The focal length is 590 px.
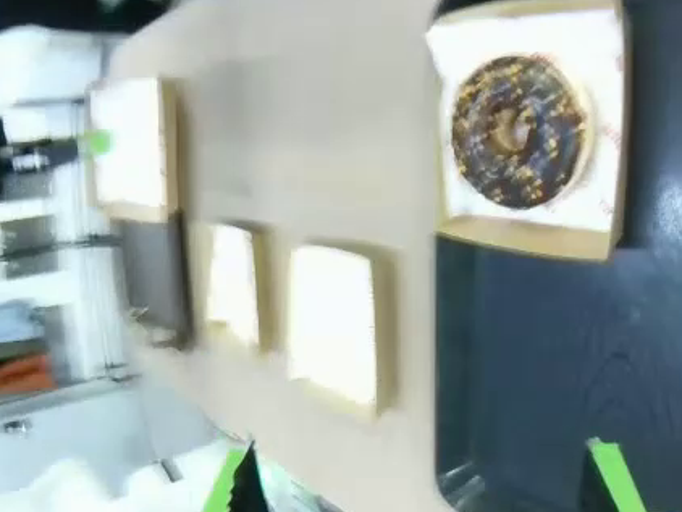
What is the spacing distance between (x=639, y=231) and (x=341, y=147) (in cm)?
27.6

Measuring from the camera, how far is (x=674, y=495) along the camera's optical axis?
0.967 ft

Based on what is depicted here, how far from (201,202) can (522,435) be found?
516 millimetres

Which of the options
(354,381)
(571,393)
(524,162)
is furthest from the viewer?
(354,381)

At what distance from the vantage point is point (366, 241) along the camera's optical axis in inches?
19.62

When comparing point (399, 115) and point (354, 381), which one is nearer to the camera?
point (399, 115)

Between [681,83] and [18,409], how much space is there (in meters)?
4.557

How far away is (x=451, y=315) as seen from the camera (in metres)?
0.407

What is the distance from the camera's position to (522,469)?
1.272 feet

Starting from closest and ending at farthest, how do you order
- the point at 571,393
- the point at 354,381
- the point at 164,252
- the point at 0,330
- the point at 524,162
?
1. the point at 524,162
2. the point at 571,393
3. the point at 354,381
4. the point at 164,252
5. the point at 0,330

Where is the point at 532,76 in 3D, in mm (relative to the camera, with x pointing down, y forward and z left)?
(-104, 312, -107)

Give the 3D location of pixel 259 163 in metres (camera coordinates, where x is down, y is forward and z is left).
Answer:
(-0.098, 0.617, 0.088)

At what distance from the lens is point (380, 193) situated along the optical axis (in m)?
0.474

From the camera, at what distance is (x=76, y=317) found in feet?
13.606

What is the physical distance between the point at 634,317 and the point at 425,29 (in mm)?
252

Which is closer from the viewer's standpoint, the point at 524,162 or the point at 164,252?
the point at 524,162

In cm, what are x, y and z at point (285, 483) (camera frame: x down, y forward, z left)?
(39.4, 96.8, 10.4)

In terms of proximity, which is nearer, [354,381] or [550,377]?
[550,377]

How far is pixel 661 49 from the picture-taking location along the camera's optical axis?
275 mm

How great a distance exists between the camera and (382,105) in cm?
45.8

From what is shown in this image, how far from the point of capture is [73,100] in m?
3.942

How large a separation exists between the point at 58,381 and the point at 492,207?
443.2cm

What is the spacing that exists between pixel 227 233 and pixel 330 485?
0.313m
